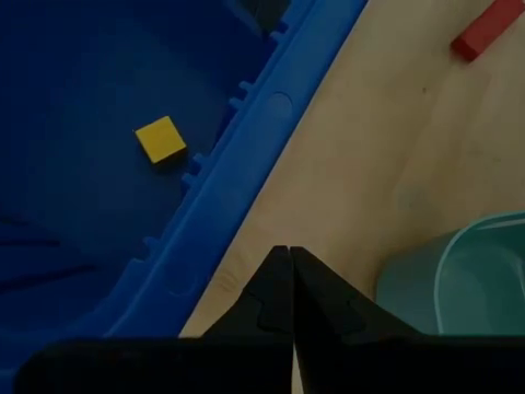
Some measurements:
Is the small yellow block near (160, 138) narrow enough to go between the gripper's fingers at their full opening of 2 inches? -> Yes.
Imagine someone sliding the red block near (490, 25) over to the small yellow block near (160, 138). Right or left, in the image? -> Left.
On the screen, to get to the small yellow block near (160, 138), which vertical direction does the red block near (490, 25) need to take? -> Down.
